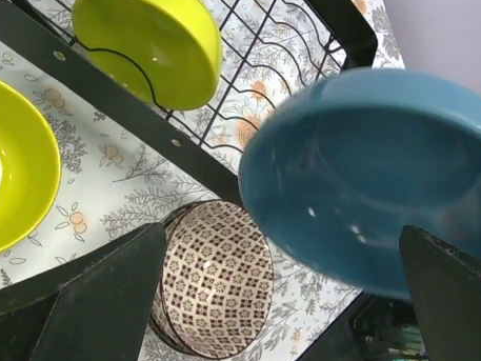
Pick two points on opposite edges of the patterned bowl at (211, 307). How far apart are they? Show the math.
Physical size: about 11.4 cm
Opposite edges: (203, 357), (226, 202)
Size in pixels = sqrt((226 - 203)^2 + (357 - 202)^2) = 157 px
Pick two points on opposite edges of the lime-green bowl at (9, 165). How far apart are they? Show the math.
Physical size: about 9.6 cm
Opposite edges: (8, 86), (8, 246)
Size in pixels = 246 - 86 = 160 px
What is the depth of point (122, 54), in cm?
32.6
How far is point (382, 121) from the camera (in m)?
0.17
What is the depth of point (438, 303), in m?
0.11
